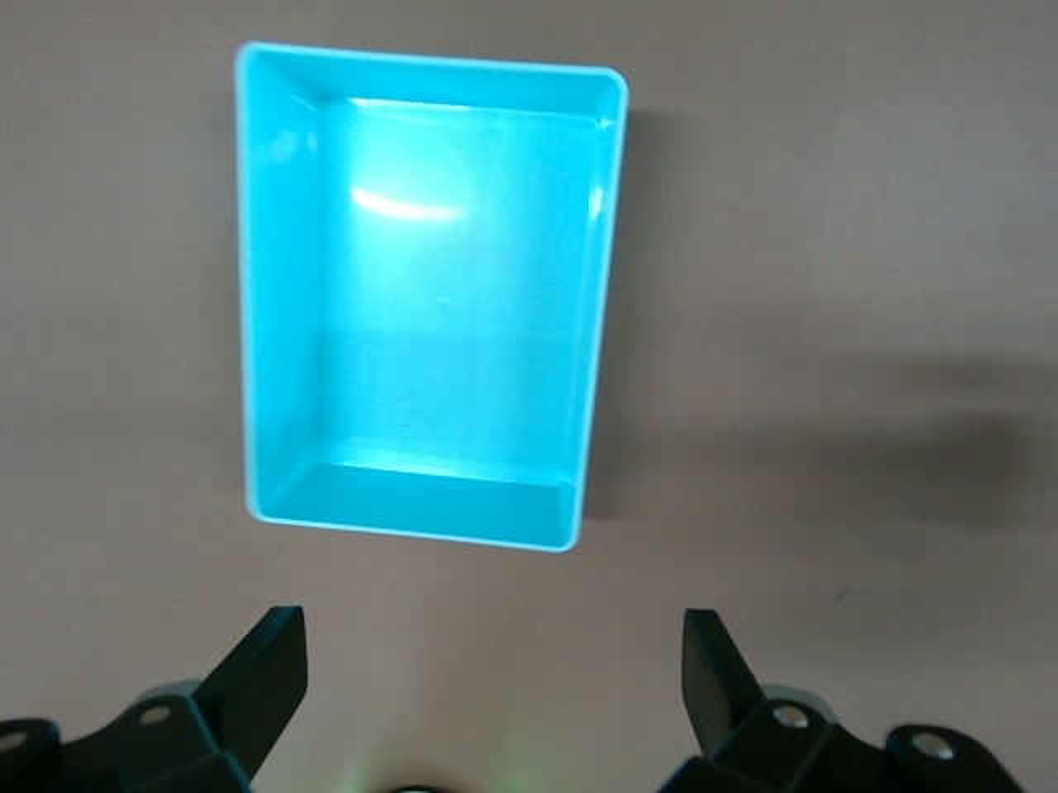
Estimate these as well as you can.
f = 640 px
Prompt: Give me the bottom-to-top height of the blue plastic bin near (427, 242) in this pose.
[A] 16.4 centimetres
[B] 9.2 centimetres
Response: [B] 9.2 centimetres

